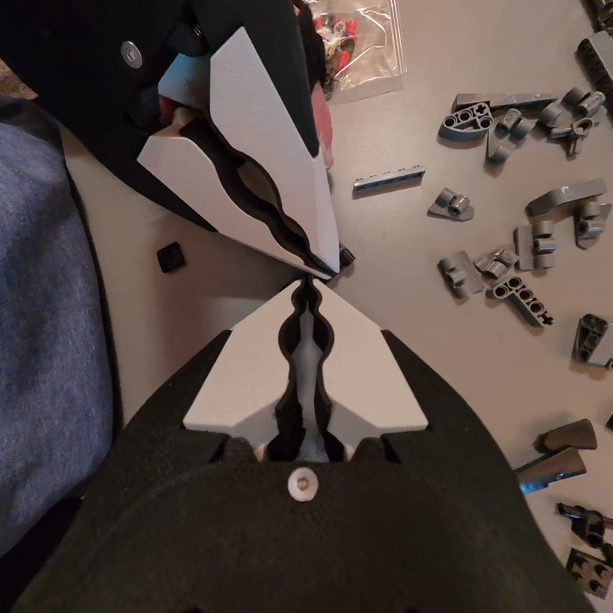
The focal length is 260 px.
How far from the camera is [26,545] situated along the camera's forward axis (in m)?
0.172

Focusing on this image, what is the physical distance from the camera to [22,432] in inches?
5.42

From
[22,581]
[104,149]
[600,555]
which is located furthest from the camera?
[22,581]

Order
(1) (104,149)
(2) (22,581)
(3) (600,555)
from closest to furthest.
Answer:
1. (1) (104,149)
2. (3) (600,555)
3. (2) (22,581)

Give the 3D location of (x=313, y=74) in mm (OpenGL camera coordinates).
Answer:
(3, 94, -105)

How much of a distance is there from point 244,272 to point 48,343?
12.2 cm

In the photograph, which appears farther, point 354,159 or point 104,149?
point 354,159

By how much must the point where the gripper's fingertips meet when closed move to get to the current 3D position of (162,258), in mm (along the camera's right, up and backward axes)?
(-100, 18, -24)

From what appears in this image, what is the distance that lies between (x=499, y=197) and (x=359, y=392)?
144 millimetres

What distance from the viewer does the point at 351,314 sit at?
10.3cm

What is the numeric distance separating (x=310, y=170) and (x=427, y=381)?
87mm

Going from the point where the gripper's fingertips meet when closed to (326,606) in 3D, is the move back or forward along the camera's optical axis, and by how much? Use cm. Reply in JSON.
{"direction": "back", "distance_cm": 11.6}

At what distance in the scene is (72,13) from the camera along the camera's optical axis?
0.073 meters

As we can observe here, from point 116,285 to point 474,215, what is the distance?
240mm

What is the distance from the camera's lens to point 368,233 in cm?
15.6

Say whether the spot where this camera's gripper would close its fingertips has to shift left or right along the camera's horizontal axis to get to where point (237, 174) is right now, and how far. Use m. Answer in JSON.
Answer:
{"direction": "left", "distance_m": 0.033}

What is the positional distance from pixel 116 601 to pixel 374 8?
0.859 feet

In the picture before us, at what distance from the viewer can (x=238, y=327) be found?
0.315ft

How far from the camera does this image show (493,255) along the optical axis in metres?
0.141

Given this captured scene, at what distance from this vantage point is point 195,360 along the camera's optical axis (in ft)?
0.268

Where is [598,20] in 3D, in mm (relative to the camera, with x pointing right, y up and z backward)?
(153, 150, -135)

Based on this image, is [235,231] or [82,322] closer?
[235,231]

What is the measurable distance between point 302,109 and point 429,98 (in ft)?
0.375

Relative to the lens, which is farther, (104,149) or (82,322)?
(82,322)

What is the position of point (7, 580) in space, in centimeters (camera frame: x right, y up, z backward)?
(-19.6, -18.0, -16.9)

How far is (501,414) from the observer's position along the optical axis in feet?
0.453

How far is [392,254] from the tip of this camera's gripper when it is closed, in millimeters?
53
